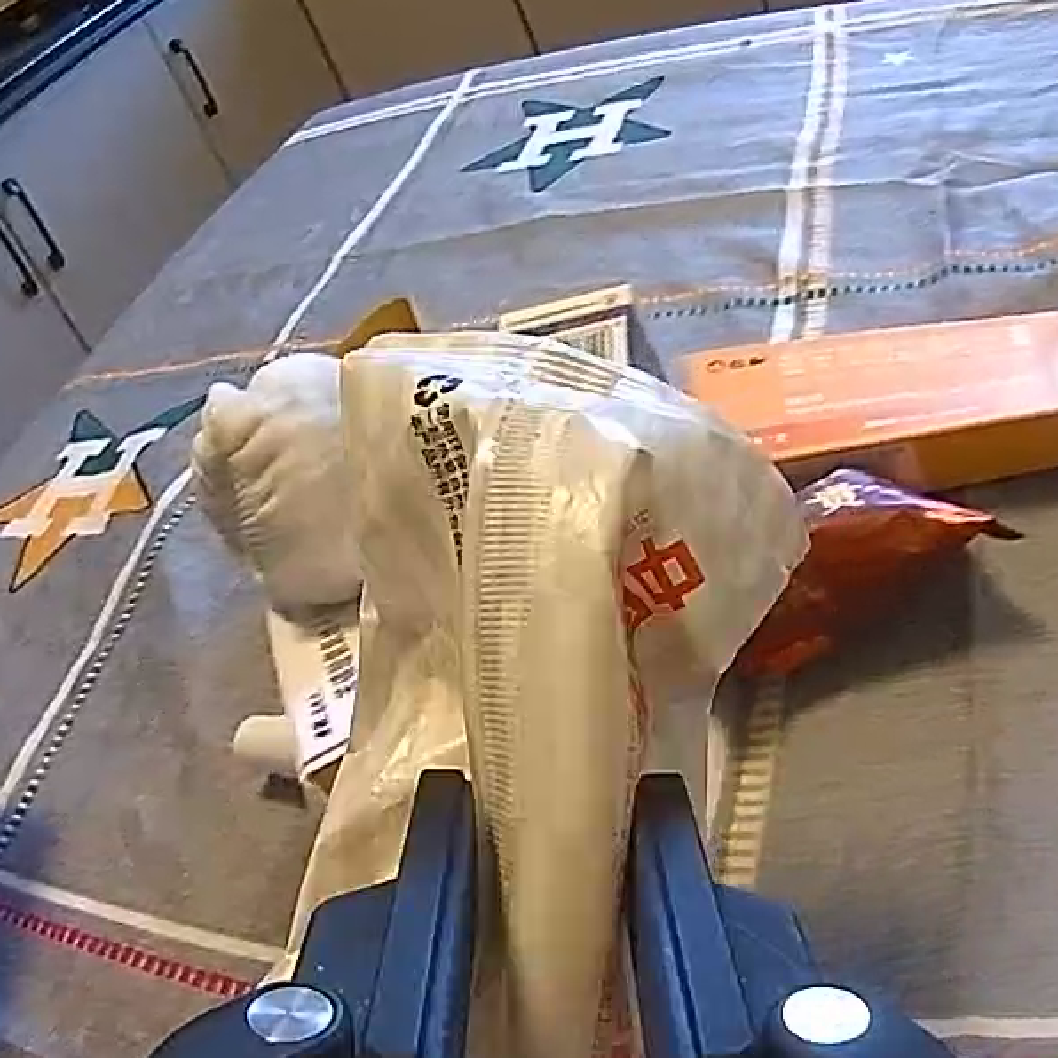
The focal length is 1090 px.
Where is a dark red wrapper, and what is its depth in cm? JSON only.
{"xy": [876, 531], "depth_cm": 21.9}
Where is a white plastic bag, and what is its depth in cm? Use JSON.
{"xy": [570, 538], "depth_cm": 11.3}
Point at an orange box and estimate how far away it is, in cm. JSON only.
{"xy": [964, 403], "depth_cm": 24.6}
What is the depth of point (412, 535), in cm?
13.4
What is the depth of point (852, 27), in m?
0.493
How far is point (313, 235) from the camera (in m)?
0.510
